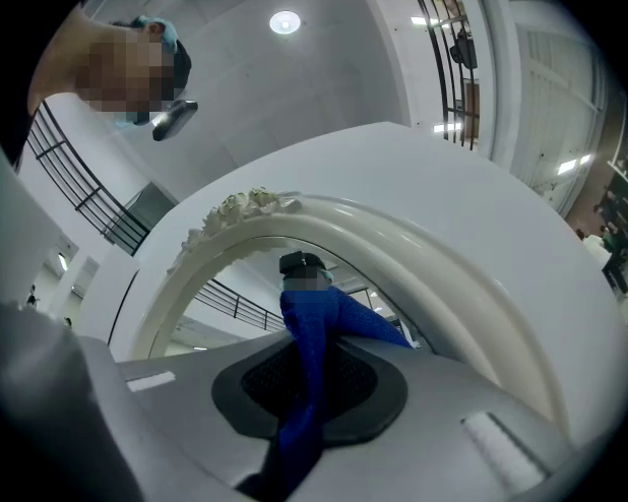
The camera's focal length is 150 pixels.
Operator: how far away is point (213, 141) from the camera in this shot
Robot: Around 292 cm.
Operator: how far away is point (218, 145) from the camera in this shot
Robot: Around 304 cm.
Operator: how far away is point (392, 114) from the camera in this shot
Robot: Around 266 cm.
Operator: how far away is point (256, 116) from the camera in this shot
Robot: Around 285 cm.
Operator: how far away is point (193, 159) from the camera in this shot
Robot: Around 293 cm.
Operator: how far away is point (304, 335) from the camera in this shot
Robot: Around 8 cm.
